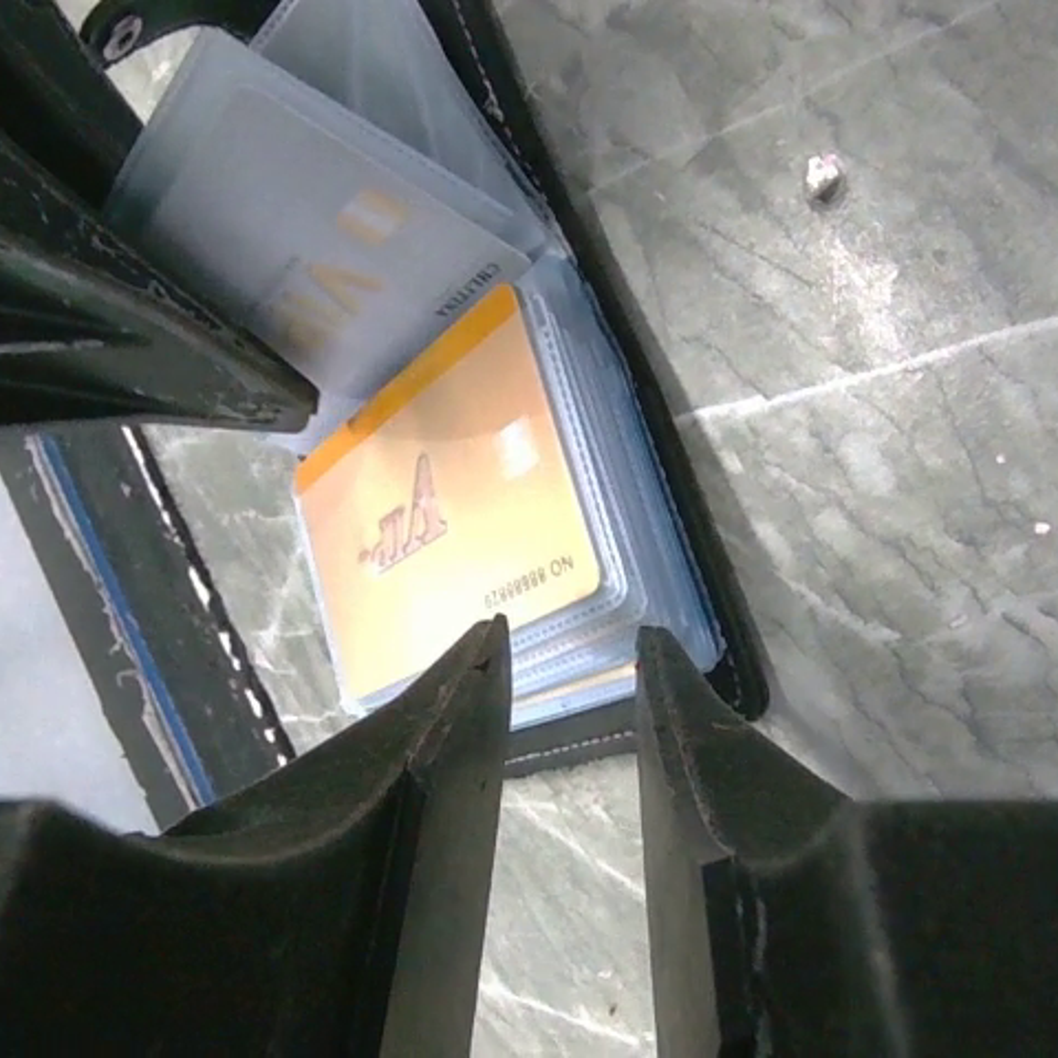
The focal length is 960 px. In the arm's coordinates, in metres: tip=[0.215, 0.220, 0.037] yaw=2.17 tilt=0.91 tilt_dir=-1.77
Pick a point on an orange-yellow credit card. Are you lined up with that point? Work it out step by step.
Orange-yellow credit card: at (435, 486)
Spot straight below the gripper: (592, 634)
Gap right in the image ≈ -0.041 m
Gap up in the image ≈ 0.017 m
Image right, in the arm's axes = (cos(yaw), sin(yaw)) = (cos(2.17), sin(2.17)) = (-0.564, 0.826)
Image up, in the arm's axes = (-sin(yaw), cos(yaw)) = (-0.826, -0.564)
Move = gap right × image right + gap up × image up = -0.041 × (-0.564, 0.826) + 0.017 × (-0.826, -0.564) = (0.009, -0.043) m
New position = tip + move = (0.215, 0.220) + (0.009, -0.043) = (0.224, 0.177) m
Length of the move = √(0.009² + (-0.043)²) = 0.044 m
Lined up (within 0.02 m)? 0.044 ≥ 0.02, so no
